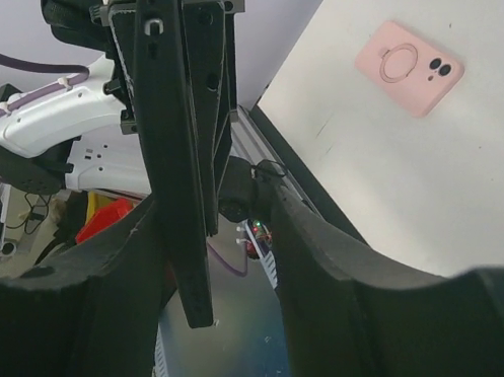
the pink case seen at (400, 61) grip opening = 78mm
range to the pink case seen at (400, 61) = 532mm
